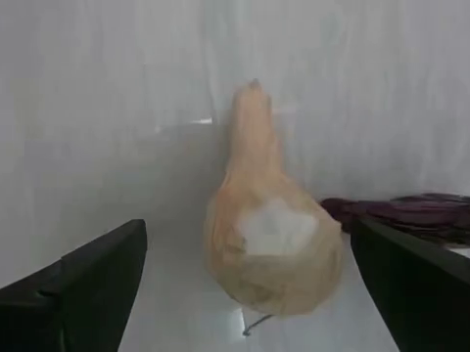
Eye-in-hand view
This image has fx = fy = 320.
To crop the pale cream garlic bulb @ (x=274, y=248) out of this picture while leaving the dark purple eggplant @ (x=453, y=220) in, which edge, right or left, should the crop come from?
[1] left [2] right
1
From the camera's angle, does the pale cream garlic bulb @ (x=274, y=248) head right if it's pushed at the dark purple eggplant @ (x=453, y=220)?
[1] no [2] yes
2
